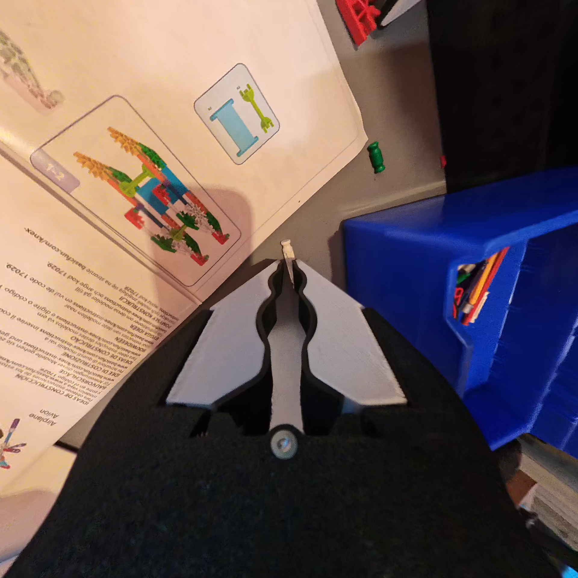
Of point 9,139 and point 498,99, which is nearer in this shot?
point 9,139

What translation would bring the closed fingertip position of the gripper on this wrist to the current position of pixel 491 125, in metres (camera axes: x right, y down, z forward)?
(0.140, -0.098, 0.017)

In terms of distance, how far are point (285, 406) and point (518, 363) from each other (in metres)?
0.262

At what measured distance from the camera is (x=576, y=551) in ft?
4.496

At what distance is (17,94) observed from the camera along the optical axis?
79 millimetres

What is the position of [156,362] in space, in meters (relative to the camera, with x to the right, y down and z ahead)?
(-0.040, 0.022, 0.073)

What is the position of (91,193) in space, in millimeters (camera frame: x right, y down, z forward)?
(-78, -38, 96)

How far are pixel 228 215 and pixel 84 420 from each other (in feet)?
0.445

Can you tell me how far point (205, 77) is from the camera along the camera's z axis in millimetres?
105

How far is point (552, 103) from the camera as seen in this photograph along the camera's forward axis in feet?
0.615

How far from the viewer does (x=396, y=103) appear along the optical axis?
0.152 meters

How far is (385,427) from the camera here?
2.27 inches

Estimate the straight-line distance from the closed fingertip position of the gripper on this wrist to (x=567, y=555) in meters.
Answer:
2.547

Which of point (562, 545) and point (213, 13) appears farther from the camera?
point (562, 545)

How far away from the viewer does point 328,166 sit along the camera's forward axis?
14.3cm

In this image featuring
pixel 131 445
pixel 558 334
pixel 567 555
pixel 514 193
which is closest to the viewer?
pixel 131 445

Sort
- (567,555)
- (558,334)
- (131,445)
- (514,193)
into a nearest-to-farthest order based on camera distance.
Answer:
(131,445) → (514,193) → (558,334) → (567,555)

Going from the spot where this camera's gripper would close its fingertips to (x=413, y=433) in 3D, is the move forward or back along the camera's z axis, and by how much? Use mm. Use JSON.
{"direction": "back", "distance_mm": 95}

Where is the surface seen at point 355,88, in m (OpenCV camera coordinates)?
(0.038, -0.114, 0.137)

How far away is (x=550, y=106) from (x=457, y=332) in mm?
235

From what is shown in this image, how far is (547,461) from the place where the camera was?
2.662 metres

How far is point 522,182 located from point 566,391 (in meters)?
0.219

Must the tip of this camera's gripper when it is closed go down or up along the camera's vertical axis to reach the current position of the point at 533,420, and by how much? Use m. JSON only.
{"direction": "down", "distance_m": 0.161}

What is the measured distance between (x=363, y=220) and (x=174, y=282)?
11.3cm

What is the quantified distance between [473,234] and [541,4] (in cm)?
19.5

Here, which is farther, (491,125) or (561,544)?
(561,544)

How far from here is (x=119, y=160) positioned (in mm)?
98
